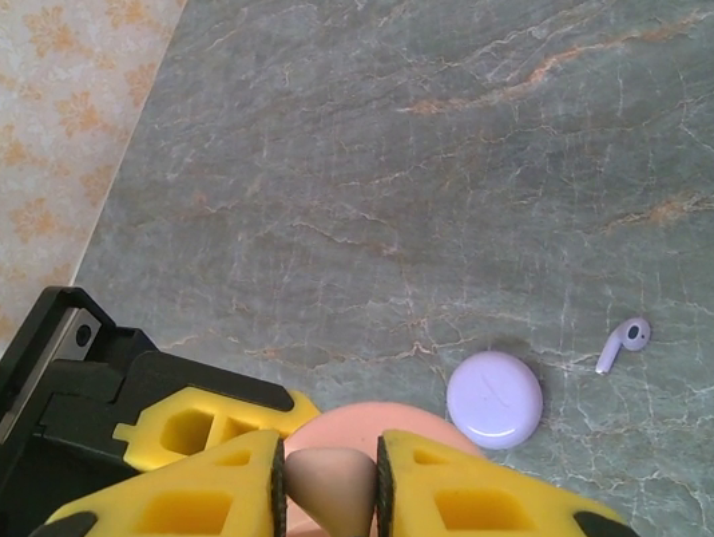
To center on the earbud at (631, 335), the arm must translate right.
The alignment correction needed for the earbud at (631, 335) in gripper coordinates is 5.5 inches to the right and 2.6 inches down.
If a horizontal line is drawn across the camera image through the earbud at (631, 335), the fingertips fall below it.
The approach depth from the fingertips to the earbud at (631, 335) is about 5.3 inches.
